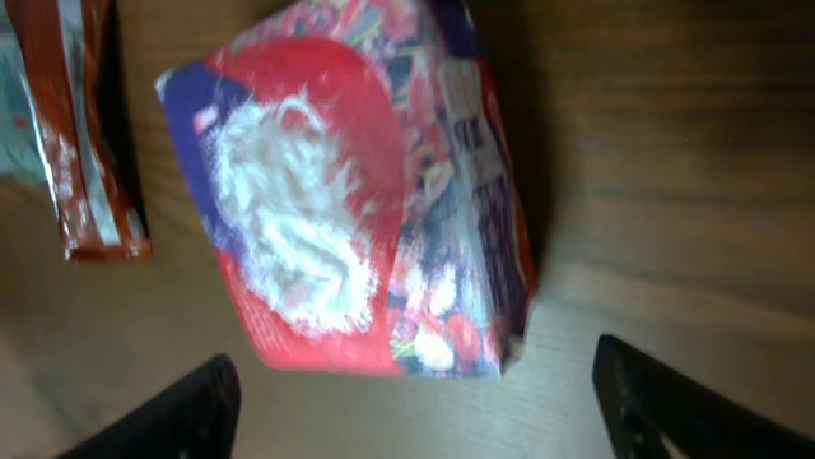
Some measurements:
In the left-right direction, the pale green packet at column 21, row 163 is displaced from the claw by 23.3 cm to the left.
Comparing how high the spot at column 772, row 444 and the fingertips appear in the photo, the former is lower.
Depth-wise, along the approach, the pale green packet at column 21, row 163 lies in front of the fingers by 16.8 cm.
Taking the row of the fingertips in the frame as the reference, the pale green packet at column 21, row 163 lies above it.
